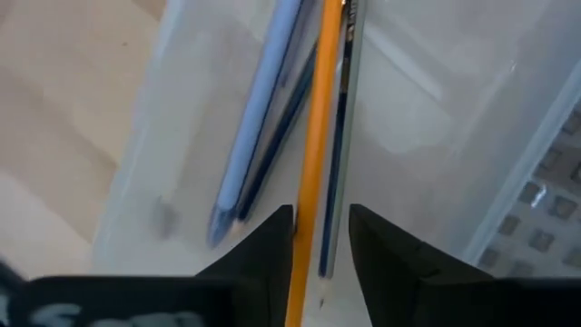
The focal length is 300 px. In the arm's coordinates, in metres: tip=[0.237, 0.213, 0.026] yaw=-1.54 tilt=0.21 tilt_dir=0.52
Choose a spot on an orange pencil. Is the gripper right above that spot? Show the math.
Orange pencil: at (310, 189)
Going straight down, the gripper lands at: (320, 214)
Gap right in the image ≈ -0.005 m
Gap up in the image ≈ 0.009 m
Image right, in the arm's axes = (cos(yaw), sin(yaw)) = (cos(-1.54), sin(-1.54)) = (0.031, -1.000)
Image up, in the arm's axes = (-sin(yaw), cos(yaw)) = (1.000, 0.031)
Move = gap right * image right + gap up * image up = -0.005 * (0.031, -1.000) + 0.009 * (1.000, 0.031) = (0.009, 0.005) m
Target = tip + move = (0.237, 0.213) + (0.009, 0.005) = (0.246, 0.218) m
Length of the move = sqrt(0.009^2 + 0.005^2) = 0.010 m
Lined up (within 0.02 m)? 0.010 < 0.02, so yes
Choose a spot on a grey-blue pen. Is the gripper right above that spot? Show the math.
Grey-blue pen: at (283, 18)
Going straight down, the gripper lands at: (320, 214)
Gap right in the image ≈ -0.018 m
Gap up in the image ≈ 0.077 m
Image right, in the arm's axes = (cos(yaw), sin(yaw)) = (cos(-1.54), sin(-1.54)) = (0.031, -1.000)
Image up, in the arm's axes = (-sin(yaw), cos(yaw)) = (1.000, 0.031)
Move = gap right * image right + gap up * image up = -0.018 * (0.031, -1.000) + 0.077 * (1.000, 0.031) = (0.076, 0.020) m
Target = tip + move = (0.237, 0.213) + (0.076, 0.020) = (0.313, 0.233) m
Length of the move = sqrt(0.076^2 + 0.020^2) = 0.079 m
Lined up (within 0.02 m)? 0.079 >= 0.02, so no
